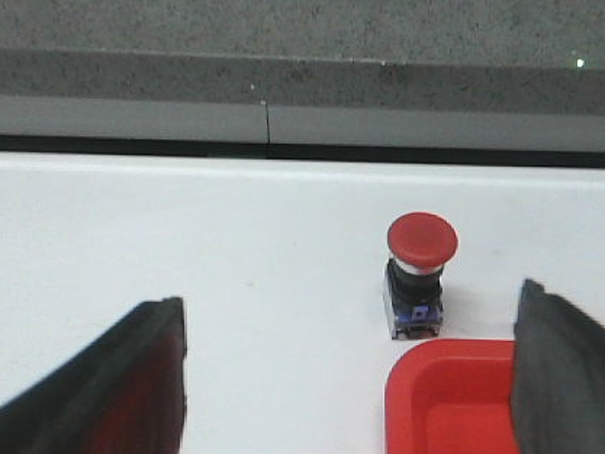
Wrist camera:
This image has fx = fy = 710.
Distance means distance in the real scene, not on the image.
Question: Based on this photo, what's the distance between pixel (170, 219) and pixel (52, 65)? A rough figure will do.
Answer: 127 mm

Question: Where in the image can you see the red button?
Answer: (421, 274)

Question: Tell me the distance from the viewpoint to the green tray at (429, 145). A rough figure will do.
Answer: no green tray in view

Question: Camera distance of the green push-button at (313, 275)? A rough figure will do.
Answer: no green push-button in view

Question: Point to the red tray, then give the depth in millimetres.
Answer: (462, 443), 381 mm

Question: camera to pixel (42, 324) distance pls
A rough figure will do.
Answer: 441 mm

